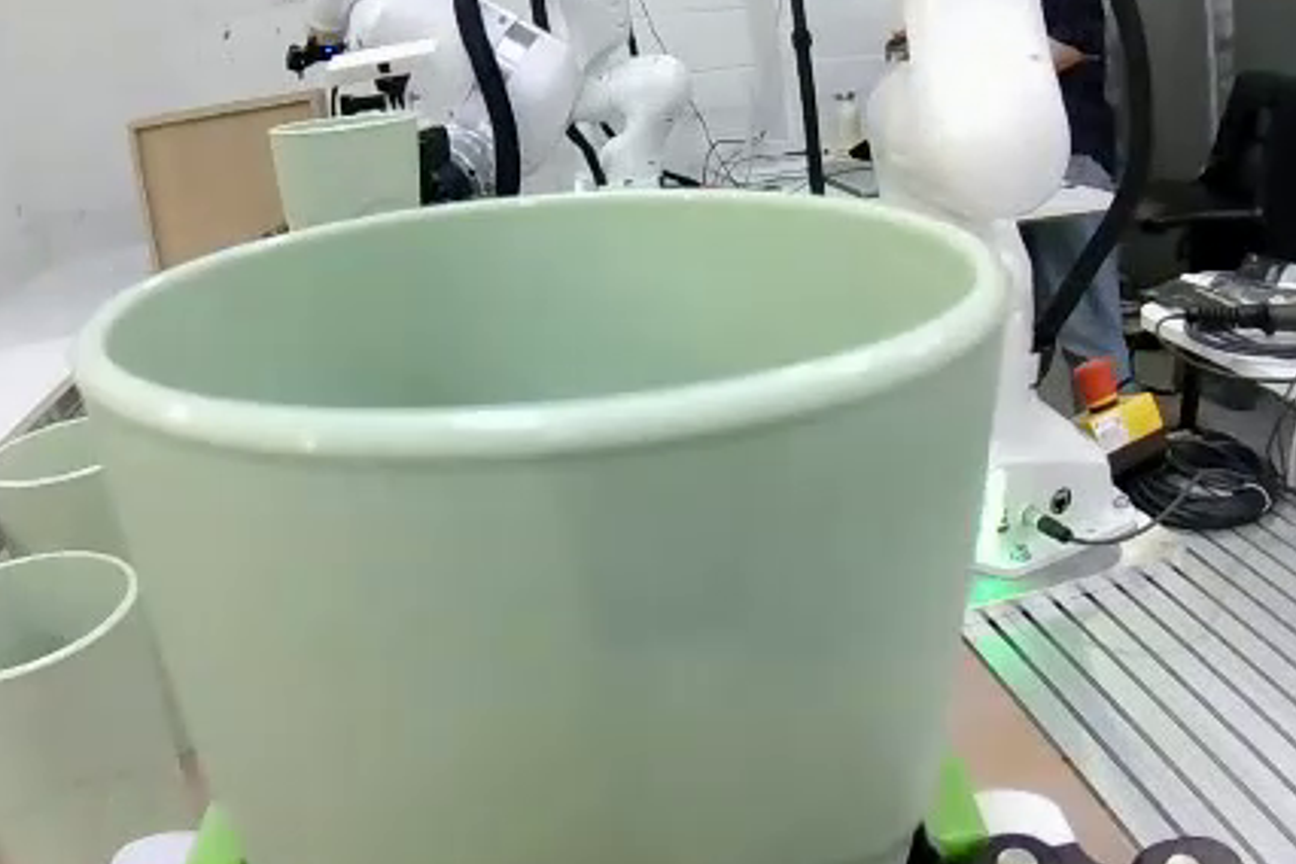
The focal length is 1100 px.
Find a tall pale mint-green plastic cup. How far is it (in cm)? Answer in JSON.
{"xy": [552, 518], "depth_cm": 6.2}
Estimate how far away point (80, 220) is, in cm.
332.4
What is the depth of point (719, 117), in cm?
317.1
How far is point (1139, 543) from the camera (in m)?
0.821
